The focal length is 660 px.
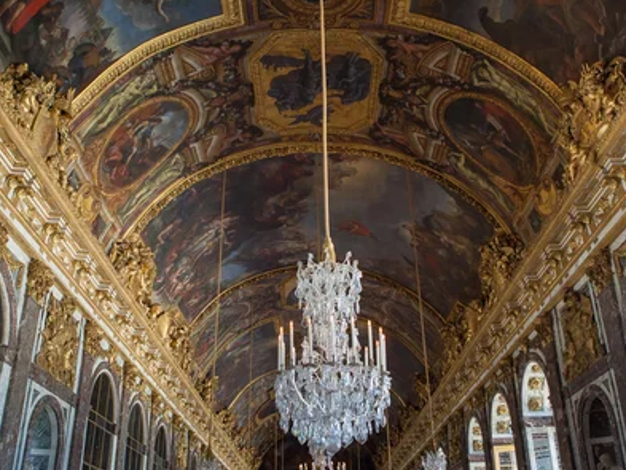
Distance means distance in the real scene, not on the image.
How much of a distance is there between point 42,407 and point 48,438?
2.26 ft

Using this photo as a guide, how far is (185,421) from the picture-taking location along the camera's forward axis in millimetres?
20089

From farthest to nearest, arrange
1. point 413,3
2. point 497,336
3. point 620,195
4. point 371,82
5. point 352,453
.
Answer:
point 352,453
point 497,336
point 371,82
point 413,3
point 620,195

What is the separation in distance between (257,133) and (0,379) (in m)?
7.64

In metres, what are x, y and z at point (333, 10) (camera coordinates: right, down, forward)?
(0.35, -3.81, 11.05)

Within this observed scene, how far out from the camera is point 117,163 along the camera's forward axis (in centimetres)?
1220

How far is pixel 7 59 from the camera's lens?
343 inches

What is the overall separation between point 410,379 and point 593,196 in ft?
61.3

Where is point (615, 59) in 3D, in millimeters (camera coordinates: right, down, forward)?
(4032, -2335, 8641)

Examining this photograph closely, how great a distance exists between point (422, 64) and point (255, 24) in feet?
10.1

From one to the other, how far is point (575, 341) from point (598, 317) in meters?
0.91

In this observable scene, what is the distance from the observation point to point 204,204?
15.8m

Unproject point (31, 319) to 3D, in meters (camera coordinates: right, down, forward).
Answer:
(-3.98, 1.19, 9.31)

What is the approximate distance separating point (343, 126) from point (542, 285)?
530 cm

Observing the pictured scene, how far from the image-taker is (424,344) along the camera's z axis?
21672 mm

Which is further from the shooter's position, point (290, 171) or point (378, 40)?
point (290, 171)

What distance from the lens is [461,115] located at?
41.3 feet

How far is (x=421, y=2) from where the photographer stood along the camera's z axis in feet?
34.5

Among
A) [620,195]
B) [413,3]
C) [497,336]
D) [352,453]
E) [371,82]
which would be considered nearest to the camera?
[620,195]

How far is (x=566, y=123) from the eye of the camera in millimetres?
10052

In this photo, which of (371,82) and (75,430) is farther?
(371,82)

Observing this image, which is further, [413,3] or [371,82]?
[371,82]

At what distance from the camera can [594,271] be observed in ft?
31.7
